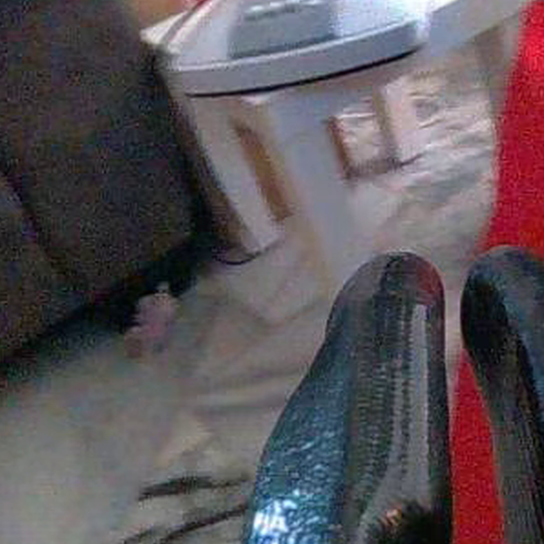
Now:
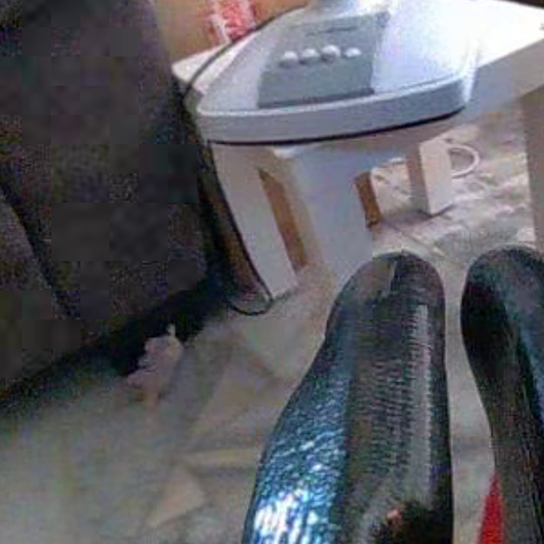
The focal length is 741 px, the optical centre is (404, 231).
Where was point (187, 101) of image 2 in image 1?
[159, 63]
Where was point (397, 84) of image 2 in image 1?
[357, 28]
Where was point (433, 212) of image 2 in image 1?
[404, 160]
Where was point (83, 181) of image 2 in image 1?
[67, 147]
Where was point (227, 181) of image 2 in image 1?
[205, 136]
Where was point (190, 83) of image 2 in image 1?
[161, 45]
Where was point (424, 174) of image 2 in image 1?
[393, 126]
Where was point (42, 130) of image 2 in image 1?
[24, 100]
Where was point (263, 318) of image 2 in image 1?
[250, 267]
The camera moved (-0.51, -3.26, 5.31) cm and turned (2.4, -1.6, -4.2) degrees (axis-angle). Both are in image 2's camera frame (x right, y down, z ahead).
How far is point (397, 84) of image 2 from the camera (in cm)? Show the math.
In image 1: (357, 28)
Lens distortion: small
With the camera's turn undone = (357, 28) rotated by (-2.4, 1.6, 4.2) degrees = (392, 59)
Shift in y = 59 - 84 = -25 px
Pixels from centre = 59 - 231 = -172 px
Depth = (focal length * move down - pixels from centre * move ahead) / shift = (741 * (-3.26) - (-172) * 5.31) / (-25) = (-2415.66 - (-913.32)) / (-25) = -1502.34 / (-25) = 60.1 cm
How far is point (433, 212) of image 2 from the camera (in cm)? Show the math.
In image 1: (404, 160)
Lens distortion: small
With the camera's turn undone = (404, 160) rotated by (-2.4, 1.6, 4.2) degrees = (429, 192)
Shift in y = 192 - 212 = -20 px
Pixels from centre = 192 - 231 = -39 px
Depth = (focal length * move down - pixels from centre * move ahead) / shift = (741 * (-3.26) - (-39) * 5.31) / (-20) = (-2415.66 - (-207.09)) / (-20) = -2208.57 / (-20) = 110.4 cm
